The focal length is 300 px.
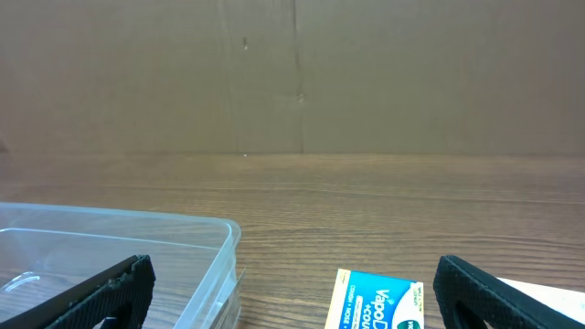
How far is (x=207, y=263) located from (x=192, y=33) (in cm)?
46.9

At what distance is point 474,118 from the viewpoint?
557 mm

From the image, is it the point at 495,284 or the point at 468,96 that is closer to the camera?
the point at 495,284

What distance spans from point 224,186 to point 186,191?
0.068 meters

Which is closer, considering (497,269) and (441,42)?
(497,269)

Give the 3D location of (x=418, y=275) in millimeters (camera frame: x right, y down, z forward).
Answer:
(142, 124, 326)

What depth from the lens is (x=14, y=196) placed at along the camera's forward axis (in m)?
0.569

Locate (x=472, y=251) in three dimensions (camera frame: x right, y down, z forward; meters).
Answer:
(0.217, 0.106, 0.351)

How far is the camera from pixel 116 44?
618 mm

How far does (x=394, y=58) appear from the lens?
0.537 meters

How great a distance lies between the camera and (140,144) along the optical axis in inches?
28.34

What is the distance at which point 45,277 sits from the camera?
365 millimetres

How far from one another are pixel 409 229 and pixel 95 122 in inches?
28.84

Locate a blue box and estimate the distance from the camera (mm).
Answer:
(375,302), 265 mm

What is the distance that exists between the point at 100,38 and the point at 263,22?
14.09 inches

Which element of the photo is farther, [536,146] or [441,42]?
[536,146]

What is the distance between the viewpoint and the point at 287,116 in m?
0.623

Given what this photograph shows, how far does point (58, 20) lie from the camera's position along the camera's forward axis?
2.026ft
